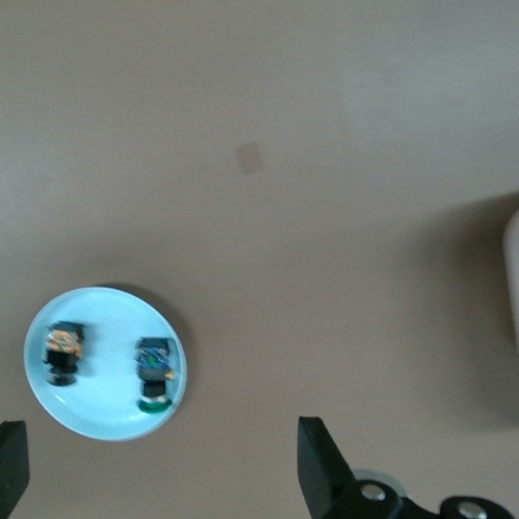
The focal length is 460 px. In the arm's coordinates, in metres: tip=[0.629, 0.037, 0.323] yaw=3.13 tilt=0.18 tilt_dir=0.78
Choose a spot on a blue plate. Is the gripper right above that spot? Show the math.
Blue plate: pixel (98, 406)
Spot straight below the gripper: (224, 246)
Offset right in the image: about -0.150 m
Offset up in the image: about -0.193 m
Image right, in the arm's axes = (cos(yaw), sin(yaw)) = (cos(3.13), sin(3.13)) = (-1.000, 0.012)
Image up, in the arm's axes = (-sin(yaw), cos(yaw)) = (-0.012, -1.000)
Move = offset right * image right + offset up * image up = -0.150 * (-1.000, 0.012) + (-0.193) * (-0.012, -1.000) = (0.152, 0.191) m
New position = tip + move = (0.629, 0.037) + (0.152, 0.191) = (0.781, 0.228) m
Distance to move = sqrt(0.152^2 + 0.191^2) = 0.244 m
Lined up (within 0.02 m)? 0.244 >= 0.02, so no
